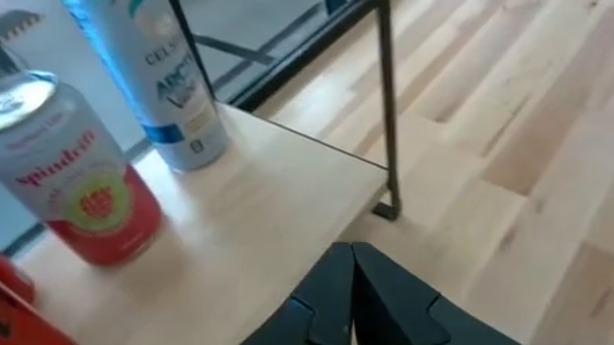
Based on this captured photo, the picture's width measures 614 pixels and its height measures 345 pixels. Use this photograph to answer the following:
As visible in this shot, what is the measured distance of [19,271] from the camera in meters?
0.29

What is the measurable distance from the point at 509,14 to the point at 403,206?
0.30m

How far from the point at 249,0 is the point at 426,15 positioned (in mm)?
2559

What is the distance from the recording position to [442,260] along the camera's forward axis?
303 millimetres

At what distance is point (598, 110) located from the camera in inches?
14.49

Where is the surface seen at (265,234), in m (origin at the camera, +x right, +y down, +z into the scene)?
(-0.028, 0.042, 0.293)

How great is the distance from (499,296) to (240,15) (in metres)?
2.74

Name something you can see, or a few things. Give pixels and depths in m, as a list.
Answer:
- tall slim pale can [153, 61]: 0.283 m
- squat strawberry-printed can [60, 168]: 0.239 m

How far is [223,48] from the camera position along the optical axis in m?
2.50

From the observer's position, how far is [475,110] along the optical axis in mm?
400

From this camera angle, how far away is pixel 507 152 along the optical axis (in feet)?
1.17

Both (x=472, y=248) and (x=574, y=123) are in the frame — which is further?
(x=574, y=123)

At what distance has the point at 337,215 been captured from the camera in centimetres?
29.2

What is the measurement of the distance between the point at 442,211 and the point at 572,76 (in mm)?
200

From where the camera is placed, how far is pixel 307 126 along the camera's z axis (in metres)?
0.43

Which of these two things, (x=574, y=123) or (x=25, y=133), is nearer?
(x=25, y=133)

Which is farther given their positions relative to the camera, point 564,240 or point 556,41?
point 556,41

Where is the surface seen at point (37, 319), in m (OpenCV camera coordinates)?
(-0.135, 0.074, 0.217)
